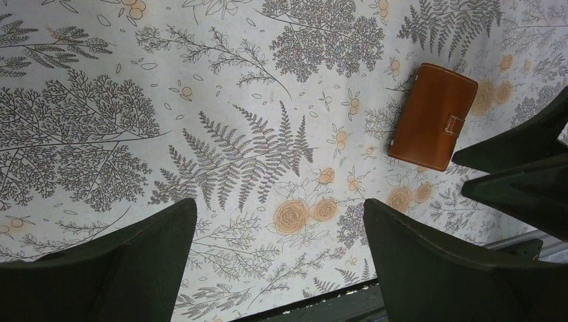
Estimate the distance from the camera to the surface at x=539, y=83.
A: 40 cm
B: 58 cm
A
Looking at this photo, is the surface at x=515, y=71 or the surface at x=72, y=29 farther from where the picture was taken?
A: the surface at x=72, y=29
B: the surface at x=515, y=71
B
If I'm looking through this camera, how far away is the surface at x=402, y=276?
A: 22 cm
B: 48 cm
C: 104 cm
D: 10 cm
D
